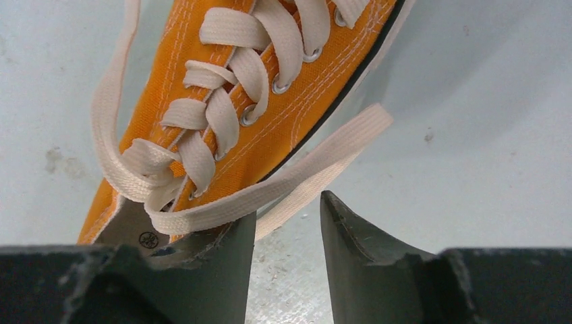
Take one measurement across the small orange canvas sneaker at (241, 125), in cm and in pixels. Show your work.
Physical span ≈ 12.6 cm
Edges: (92, 125), (387, 125)
Apparent span = 387 − 92 = 295 px
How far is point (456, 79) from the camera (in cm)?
14.6
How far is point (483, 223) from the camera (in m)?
0.17
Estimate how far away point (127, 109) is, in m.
0.16
